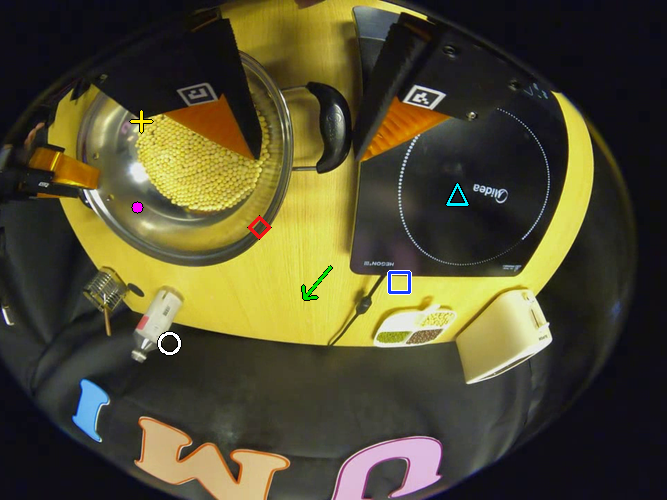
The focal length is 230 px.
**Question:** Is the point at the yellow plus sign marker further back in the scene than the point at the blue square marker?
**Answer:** No

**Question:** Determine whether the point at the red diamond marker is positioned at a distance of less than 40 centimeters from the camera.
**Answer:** Yes

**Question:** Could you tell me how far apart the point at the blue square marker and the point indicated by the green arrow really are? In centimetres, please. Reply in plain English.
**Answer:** The actual distance between the point at the blue square marker and the point indicated by the green arrow is close to 15.7 centimeters.

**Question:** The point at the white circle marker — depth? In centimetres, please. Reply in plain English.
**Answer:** The point at the white circle marker has a depth from the camera of 40.3 centimeters.

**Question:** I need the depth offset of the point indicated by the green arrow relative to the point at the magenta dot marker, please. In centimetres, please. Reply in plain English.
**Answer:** Along the optical axis, the point indicated by the green arrow is offset behind the point at the magenta dot marker by 18.4 centimeters.

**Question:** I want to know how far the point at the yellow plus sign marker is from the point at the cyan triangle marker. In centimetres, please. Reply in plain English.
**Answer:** The point at the yellow plus sign marker and the point at the cyan triangle marker sit about 33.6 centimeters from each other.

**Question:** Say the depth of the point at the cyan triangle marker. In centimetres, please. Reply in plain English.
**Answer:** The estimated depth of the point at the cyan triangle marker from the camera is 18.0 centimeters.

